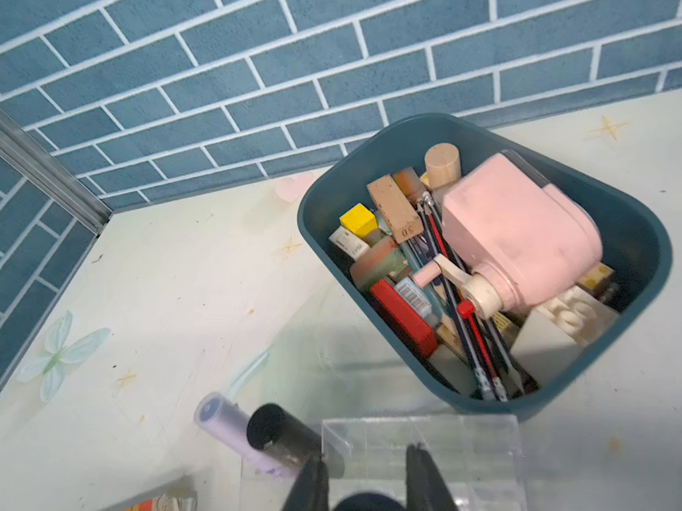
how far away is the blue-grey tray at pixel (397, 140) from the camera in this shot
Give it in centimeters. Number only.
35.2
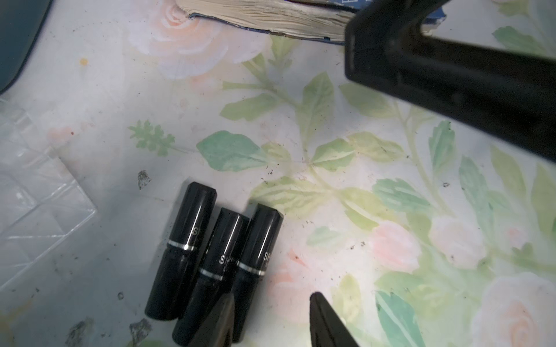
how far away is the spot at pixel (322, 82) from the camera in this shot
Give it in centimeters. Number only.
16.5
